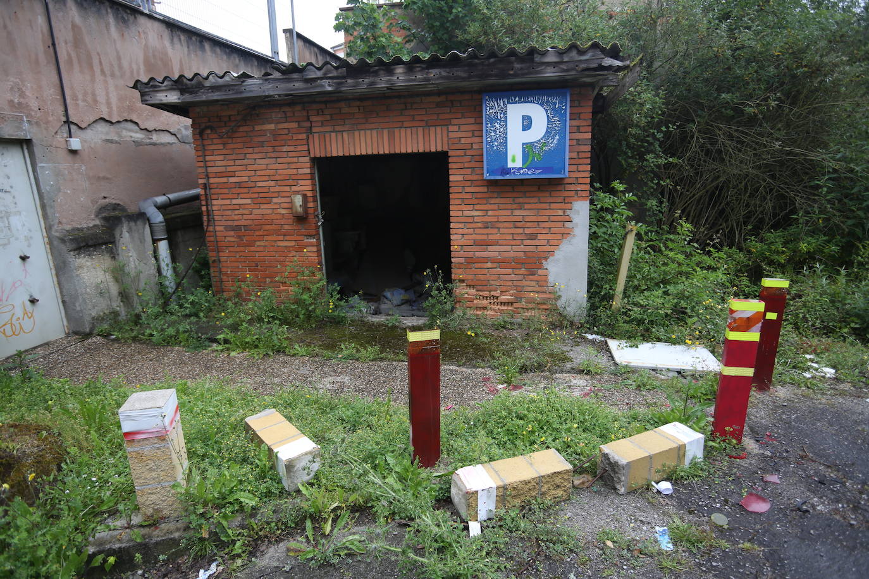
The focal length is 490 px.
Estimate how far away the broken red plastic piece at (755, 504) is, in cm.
288.9
